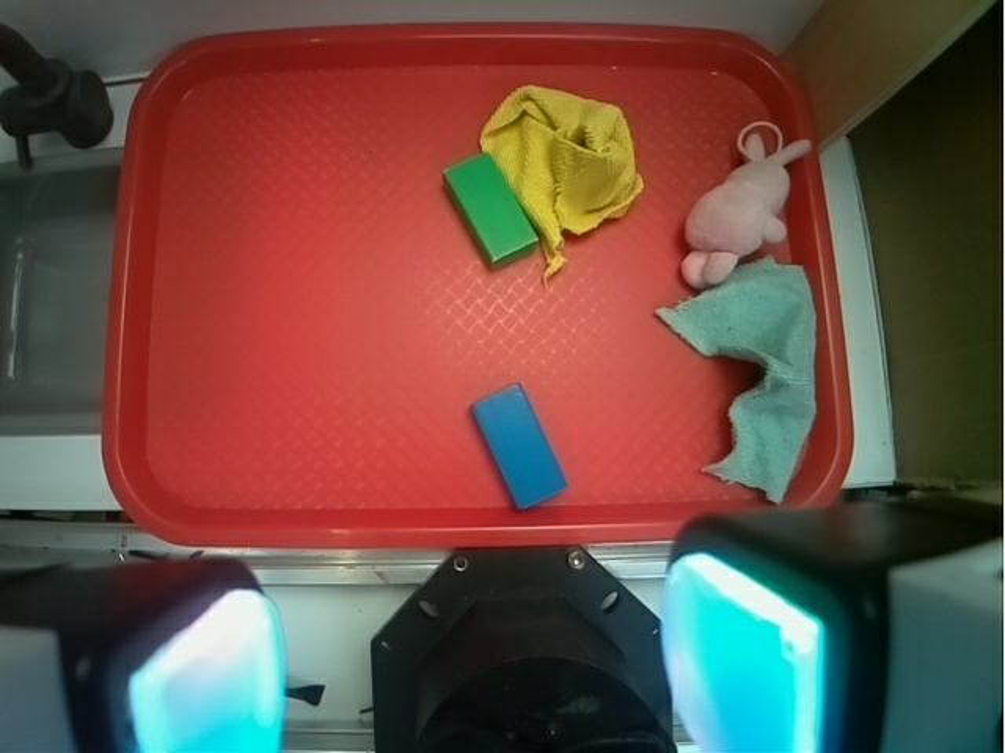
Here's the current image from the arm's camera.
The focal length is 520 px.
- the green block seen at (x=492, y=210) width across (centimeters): 3.1
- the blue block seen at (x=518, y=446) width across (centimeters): 3.0
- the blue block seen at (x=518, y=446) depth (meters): 0.277
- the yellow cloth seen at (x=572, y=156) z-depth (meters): 0.277
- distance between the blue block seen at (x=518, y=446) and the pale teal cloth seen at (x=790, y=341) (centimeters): 15.8
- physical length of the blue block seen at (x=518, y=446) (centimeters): 6.3
